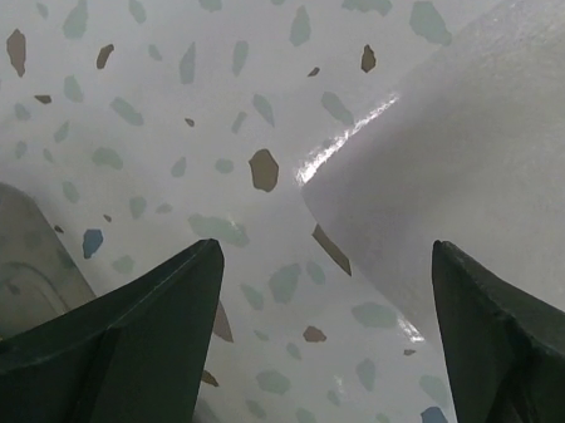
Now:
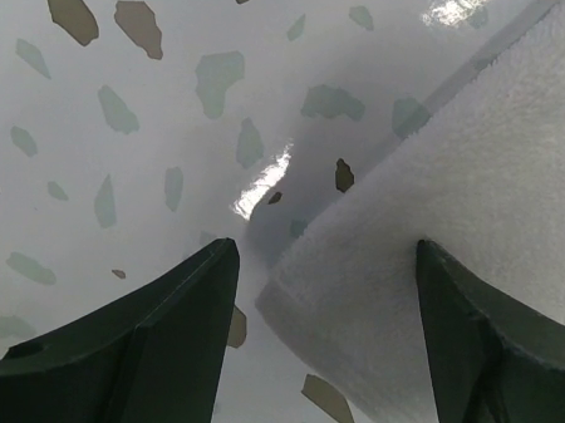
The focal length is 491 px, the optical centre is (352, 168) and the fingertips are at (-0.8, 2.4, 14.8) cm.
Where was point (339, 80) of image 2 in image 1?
out of view
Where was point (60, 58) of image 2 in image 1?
out of view
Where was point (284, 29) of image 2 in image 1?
out of view
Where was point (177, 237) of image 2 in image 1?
[236, 98]
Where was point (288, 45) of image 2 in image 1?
out of view
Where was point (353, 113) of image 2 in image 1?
[382, 10]
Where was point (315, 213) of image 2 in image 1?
[343, 87]
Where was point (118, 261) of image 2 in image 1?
[190, 112]
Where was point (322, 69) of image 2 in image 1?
out of view
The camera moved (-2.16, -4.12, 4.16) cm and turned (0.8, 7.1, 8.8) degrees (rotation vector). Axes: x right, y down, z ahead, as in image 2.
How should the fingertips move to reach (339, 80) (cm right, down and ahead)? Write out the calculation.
Same point in image 1: out of view, so can't triangulate
Estimated depth ≈ 14.6 cm
Right of the camera = (x − centre x) × depth / focal length = (339 − 352) × 14.6 / 491 = -0.4 cm
Down from the camera = (y − centre y) × depth / focal length = (80 − 168) × 14.6 / 491 = -2.6 cm
Offset = (right, down, depth) − fingertips = (-0.4, -2.6, 14.6) − (-0.8, 2.4, 14.8) = (0.4, -5.0, -0.2) cm
Is that point where the fingertips would close? no
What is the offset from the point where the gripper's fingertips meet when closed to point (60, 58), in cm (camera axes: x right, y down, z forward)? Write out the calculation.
Same point in image 1: out of view, so can't triangulate
Estimated depth ≈ 15.7 cm
Right of the camera = (x − centre x) × depth / focal length = (60 − 352) × 15.7 / 491 = -9.3 cm
Down from the camera = (y − centre y) × depth / focal length = (58 − 168) × 15.7 / 491 = -3.5 cm
Offset = (right, down, depth) − fingertips = (-9.3, -3.5, 15.7) − (-0.8, 2.4, 14.8) = (-8.5, -5.9, 0.9) cm
Is that point where the fingertips would close? no
